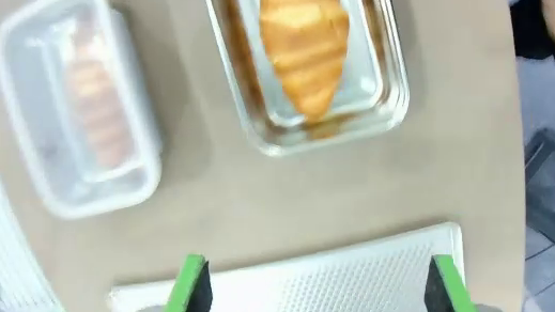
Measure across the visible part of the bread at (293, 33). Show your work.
Actual size ~ 6.8 cm
Edges: (260, 33), (349, 33)
Apparent size = 349 - 260 = 89 px
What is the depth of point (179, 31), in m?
0.317
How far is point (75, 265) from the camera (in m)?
0.395
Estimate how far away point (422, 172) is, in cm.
36.3
